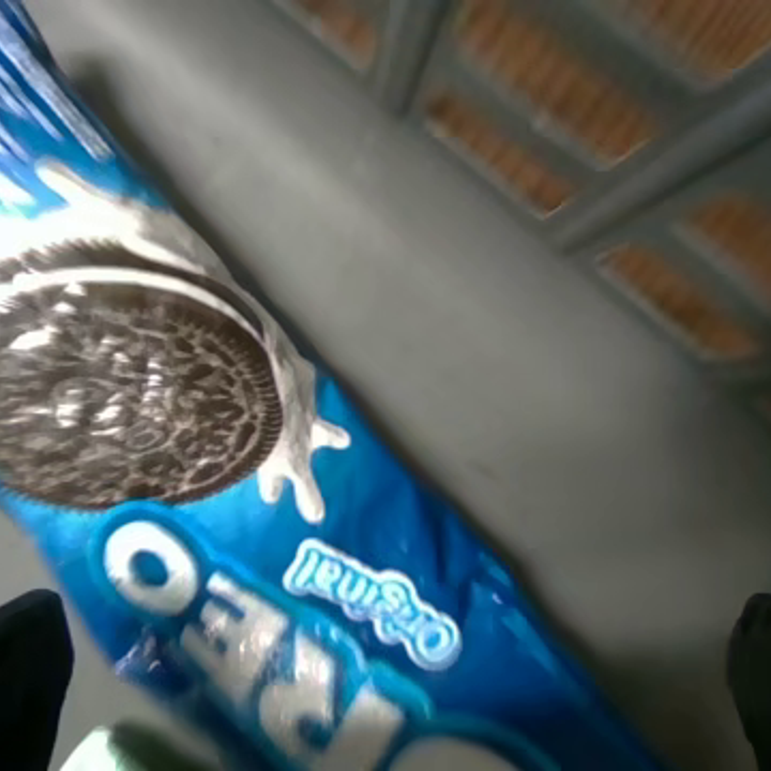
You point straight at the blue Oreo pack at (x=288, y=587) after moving 15 millimetres to the left and 1 millimetre up.
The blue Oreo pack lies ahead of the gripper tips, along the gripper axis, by 8 millimetres.
